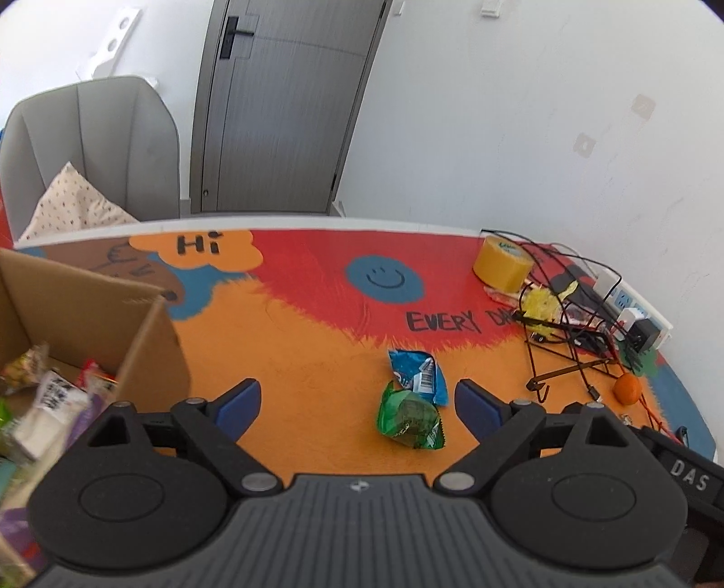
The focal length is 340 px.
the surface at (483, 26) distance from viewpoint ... 0.79 meters
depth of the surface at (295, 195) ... 1.91 meters
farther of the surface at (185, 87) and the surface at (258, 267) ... the surface at (185, 87)
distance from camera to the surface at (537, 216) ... 0.78 meters
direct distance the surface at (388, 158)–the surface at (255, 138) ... 0.72 meters
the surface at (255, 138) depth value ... 1.57 meters
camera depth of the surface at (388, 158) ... 1.44 meters
